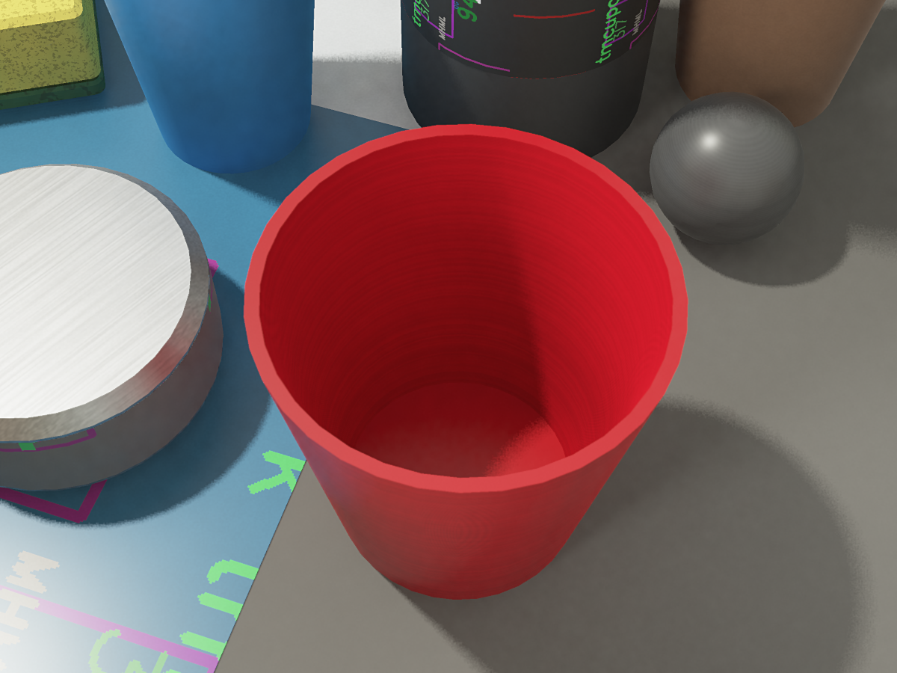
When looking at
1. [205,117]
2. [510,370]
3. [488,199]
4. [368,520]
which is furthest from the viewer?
[205,117]

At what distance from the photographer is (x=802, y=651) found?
316mm

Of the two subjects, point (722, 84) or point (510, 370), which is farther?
point (722, 84)

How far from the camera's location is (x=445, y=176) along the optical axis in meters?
0.296

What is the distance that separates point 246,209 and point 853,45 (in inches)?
7.21

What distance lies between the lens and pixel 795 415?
35.1cm

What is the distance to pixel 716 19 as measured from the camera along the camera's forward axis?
1.226ft

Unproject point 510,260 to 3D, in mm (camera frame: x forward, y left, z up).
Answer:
(314, -15, 18)

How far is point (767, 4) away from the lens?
357 millimetres

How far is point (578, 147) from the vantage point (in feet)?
1.283

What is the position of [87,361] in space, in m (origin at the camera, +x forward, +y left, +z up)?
(0.317, 0.087, -0.006)

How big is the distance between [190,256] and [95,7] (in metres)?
0.136

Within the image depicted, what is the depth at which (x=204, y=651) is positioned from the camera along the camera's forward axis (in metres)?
0.314

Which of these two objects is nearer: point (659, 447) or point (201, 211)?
point (659, 447)

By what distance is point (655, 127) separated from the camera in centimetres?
40.6

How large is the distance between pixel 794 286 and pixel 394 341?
0.121 metres

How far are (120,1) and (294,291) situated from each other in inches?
4.06
